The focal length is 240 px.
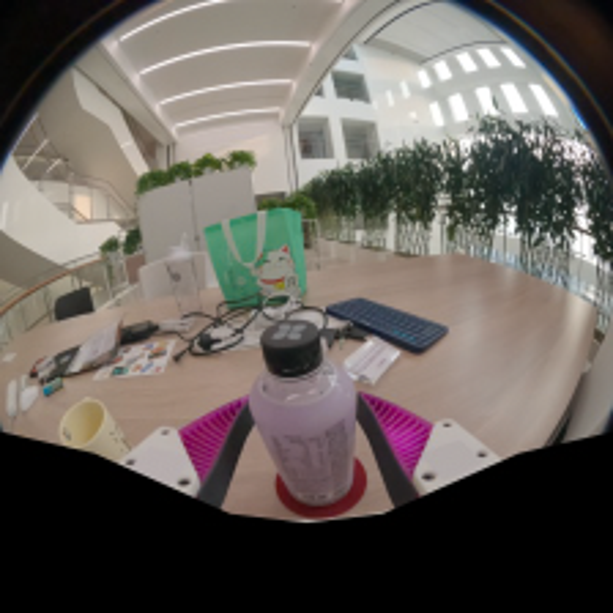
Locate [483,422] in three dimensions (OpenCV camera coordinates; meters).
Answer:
(0.215, 0.145, 0.204)

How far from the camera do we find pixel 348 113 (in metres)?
5.314

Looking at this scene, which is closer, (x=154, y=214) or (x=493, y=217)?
(x=493, y=217)

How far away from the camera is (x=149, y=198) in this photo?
7.713ft

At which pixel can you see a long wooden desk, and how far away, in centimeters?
(480, 343), 36.4 centimeters

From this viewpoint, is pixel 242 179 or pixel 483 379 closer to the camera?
pixel 483 379

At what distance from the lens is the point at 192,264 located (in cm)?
61.3

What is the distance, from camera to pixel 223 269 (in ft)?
2.123

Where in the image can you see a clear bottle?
(302, 411)

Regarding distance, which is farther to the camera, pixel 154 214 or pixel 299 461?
pixel 154 214

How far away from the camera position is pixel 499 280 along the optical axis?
712 millimetres

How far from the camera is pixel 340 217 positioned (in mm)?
4179

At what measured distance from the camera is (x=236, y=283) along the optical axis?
65.5 centimetres

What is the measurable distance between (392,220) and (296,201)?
137.0 cm

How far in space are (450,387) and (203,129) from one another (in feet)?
31.725

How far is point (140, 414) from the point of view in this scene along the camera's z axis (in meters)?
0.269

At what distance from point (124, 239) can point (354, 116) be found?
21.930ft

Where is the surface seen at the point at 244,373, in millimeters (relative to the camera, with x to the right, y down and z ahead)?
(-105, 114, 378)

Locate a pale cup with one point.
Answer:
[88,422]

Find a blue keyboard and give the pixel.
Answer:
(389, 324)

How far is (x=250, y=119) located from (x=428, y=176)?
25.260 feet
